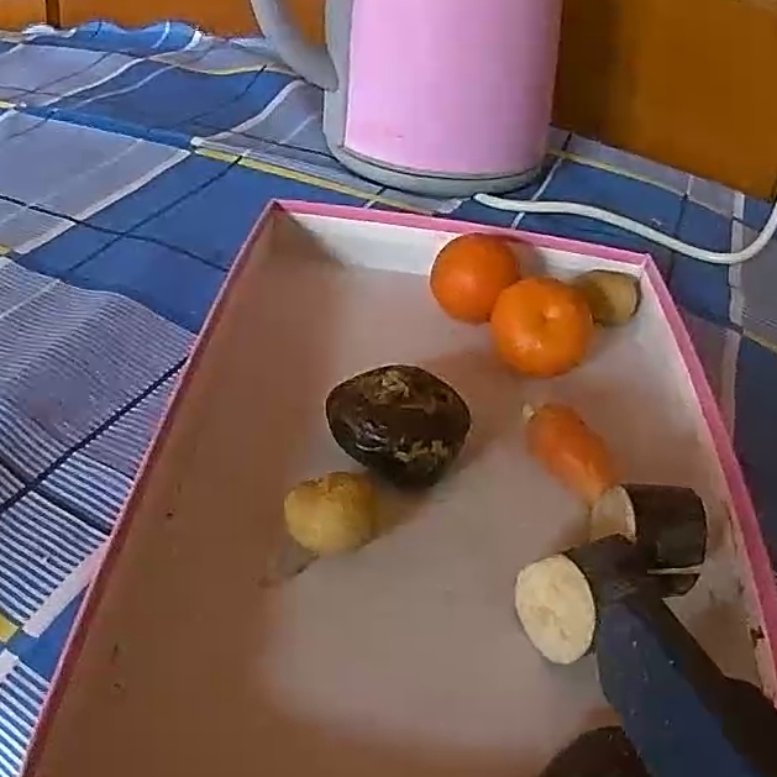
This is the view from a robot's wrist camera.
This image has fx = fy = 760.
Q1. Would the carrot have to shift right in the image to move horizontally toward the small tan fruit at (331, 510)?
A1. No

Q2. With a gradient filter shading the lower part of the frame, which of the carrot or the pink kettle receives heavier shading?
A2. The carrot

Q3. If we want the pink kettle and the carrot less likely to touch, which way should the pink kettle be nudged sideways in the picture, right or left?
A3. Left

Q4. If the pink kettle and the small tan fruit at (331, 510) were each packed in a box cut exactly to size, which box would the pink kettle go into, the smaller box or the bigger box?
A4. The bigger box

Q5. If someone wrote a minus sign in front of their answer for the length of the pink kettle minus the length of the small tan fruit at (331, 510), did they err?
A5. Yes

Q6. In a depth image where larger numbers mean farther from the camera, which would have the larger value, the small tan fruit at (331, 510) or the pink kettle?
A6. The pink kettle

